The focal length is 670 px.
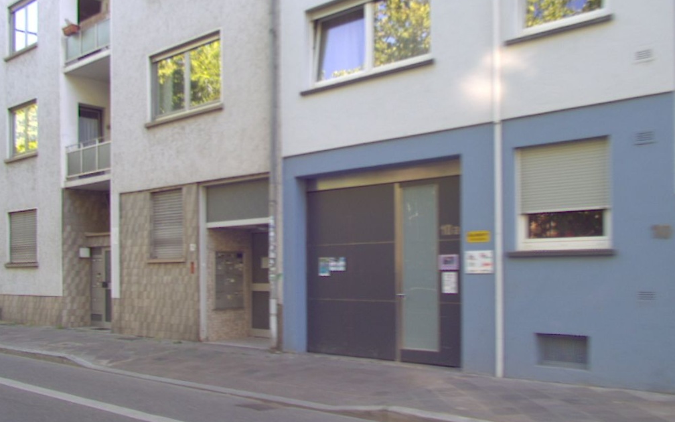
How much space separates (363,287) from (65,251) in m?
9.31

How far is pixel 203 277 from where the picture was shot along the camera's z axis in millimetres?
13096

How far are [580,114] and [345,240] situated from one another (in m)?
4.18

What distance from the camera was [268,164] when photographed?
11.9m

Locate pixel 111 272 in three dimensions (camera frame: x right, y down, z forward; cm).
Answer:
(-568, 152, 1646)

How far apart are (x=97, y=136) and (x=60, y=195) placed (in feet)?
6.61

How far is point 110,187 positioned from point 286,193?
550 centimetres

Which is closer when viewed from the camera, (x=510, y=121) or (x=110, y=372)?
(x=510, y=121)

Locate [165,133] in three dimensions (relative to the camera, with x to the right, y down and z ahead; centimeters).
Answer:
(-358, -156, 1389)

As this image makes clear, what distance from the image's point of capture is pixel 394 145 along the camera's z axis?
10255mm

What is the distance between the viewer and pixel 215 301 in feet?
43.3

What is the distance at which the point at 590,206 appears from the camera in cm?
843

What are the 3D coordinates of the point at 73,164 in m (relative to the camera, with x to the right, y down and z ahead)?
(-6.62, -1.13, 16.52)

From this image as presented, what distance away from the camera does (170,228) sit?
1384 centimetres

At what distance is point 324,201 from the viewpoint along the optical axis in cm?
1148

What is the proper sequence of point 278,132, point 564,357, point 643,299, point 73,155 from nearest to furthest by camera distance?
point 643,299 < point 564,357 < point 278,132 < point 73,155

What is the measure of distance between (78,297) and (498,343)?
11726 mm

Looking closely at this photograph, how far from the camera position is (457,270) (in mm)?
9743

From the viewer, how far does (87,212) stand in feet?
56.0

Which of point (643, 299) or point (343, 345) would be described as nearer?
point (643, 299)

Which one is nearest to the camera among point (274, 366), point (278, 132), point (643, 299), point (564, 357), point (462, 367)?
point (643, 299)

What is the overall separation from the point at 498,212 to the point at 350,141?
2.80m

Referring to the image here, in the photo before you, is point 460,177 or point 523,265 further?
point 460,177
